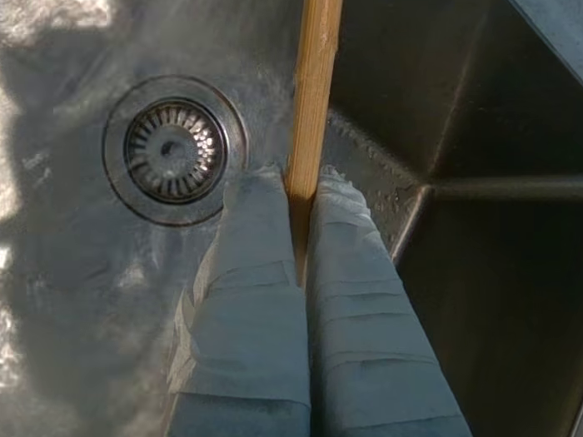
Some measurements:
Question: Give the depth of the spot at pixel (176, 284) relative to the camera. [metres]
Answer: 0.417 m.

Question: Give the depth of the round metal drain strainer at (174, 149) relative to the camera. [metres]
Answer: 0.412 m.

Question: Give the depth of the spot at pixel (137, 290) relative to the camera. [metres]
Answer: 0.401 m.

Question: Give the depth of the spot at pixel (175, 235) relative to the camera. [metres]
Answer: 0.414 m.

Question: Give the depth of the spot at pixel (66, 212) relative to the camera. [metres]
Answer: 0.371 m.

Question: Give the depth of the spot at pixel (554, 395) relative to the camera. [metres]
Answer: 0.371 m.

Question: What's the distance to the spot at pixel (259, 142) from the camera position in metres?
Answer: 0.446 m.

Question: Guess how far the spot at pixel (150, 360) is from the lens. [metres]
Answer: 0.409 m.

